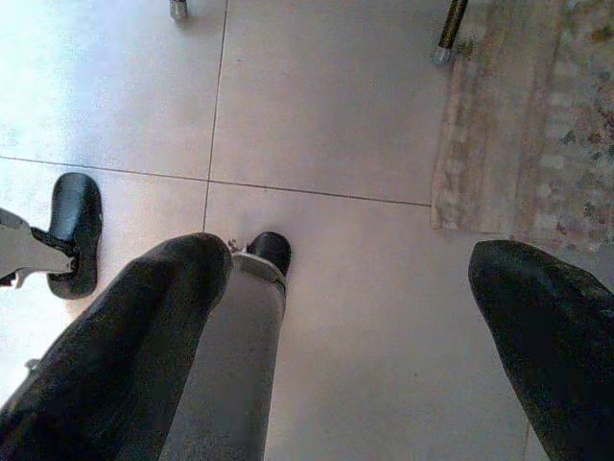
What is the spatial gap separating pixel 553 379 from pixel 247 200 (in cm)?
55.3

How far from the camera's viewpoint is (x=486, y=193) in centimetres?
62.5

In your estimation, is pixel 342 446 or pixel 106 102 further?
pixel 342 446

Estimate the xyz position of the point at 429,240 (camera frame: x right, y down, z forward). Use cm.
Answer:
(19.6, 2.4, 62.4)

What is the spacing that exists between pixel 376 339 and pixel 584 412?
1.952 feet

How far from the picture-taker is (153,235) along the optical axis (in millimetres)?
599

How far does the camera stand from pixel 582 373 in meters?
0.063

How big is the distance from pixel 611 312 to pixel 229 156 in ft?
1.865

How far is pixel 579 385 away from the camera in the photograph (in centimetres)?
6.3

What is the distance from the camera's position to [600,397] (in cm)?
6.0

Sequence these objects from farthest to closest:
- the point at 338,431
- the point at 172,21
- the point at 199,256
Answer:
1. the point at 338,431
2. the point at 172,21
3. the point at 199,256

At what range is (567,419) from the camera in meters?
0.066

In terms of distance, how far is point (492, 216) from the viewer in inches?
24.83

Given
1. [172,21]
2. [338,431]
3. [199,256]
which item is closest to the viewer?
[199,256]

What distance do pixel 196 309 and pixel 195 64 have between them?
0.577m

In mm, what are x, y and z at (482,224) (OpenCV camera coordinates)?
(285, -3, 630)

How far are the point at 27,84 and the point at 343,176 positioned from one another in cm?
49.2

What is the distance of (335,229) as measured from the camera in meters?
0.613

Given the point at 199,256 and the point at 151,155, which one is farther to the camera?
the point at 151,155

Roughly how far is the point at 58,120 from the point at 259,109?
0.991ft

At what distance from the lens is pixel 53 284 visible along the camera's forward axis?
56.4 cm

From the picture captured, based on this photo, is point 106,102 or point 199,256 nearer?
point 199,256

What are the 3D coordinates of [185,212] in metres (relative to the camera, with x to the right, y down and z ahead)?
(-0.187, -0.020, 0.598)
